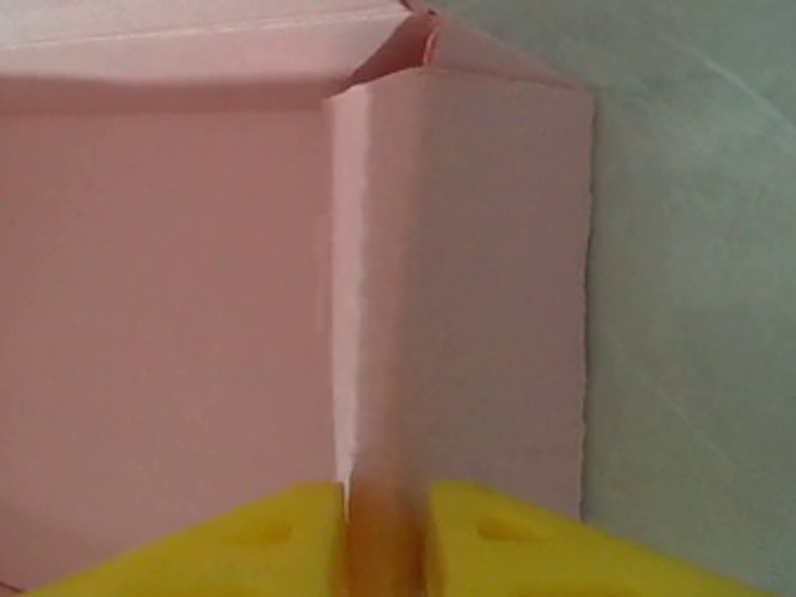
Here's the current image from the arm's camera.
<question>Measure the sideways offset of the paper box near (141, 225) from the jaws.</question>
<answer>1.7 inches left</answer>
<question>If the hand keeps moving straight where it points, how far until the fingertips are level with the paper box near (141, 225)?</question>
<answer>3.0 inches</answer>
